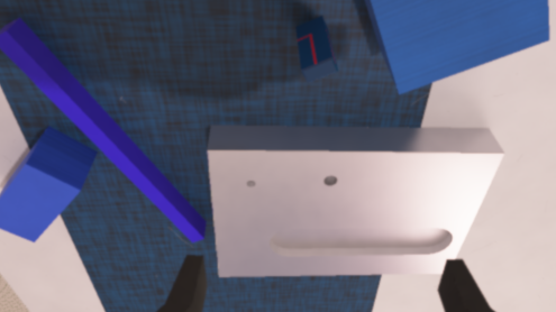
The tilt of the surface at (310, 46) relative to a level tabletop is 90 deg.
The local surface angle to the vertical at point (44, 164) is 0 deg.
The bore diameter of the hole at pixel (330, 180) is 0.9 cm.
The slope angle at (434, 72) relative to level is 0 deg.
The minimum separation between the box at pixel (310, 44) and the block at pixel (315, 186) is 6.3 cm.
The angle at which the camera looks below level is 50 deg.
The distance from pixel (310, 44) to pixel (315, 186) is 10.5 cm.
